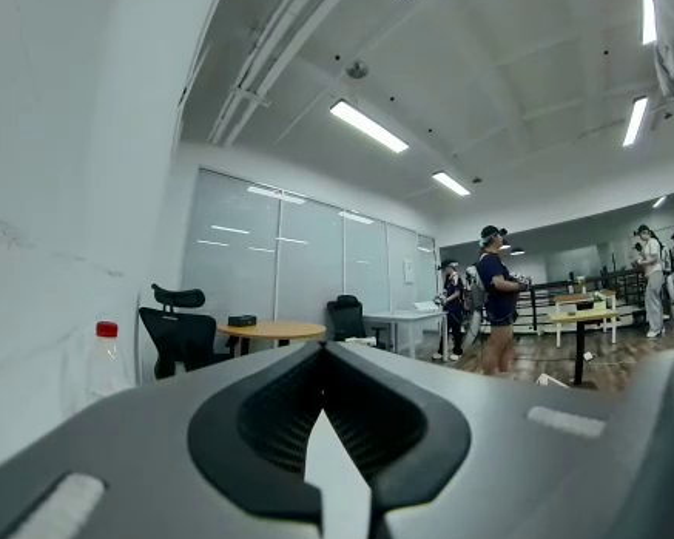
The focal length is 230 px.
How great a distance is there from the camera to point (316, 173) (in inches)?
123.79

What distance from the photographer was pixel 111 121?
225 mm

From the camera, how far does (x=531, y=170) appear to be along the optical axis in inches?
162.70

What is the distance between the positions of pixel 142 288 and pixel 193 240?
96.2cm

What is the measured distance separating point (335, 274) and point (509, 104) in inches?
146.54

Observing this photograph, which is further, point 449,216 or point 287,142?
point 449,216

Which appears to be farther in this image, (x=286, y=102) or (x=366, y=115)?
(x=286, y=102)

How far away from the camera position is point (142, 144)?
19.33 inches

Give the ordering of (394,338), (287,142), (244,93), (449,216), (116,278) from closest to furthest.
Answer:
(116,278) → (244,93) → (287,142) → (394,338) → (449,216)

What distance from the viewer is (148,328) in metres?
1.204

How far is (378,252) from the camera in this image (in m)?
3.872

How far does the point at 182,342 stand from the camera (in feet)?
4.299

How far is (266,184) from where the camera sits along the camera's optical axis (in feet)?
8.555

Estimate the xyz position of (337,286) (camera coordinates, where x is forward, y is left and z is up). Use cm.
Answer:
(321.8, -0.1, -23.6)

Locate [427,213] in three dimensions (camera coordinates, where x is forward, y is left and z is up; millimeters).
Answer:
(5253, -2172, 1273)

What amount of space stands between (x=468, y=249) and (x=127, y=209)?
6.368 m

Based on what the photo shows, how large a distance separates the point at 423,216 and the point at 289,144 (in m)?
3.489

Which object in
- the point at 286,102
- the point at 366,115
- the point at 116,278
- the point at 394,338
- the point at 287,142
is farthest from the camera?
the point at 394,338

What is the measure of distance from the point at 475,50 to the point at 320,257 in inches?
129.09

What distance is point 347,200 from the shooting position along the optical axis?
3.494 m

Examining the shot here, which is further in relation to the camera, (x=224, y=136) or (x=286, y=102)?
(x=286, y=102)

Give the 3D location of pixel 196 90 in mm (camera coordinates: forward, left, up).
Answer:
(1962, 1649, 2080)

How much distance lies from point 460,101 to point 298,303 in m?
3.616
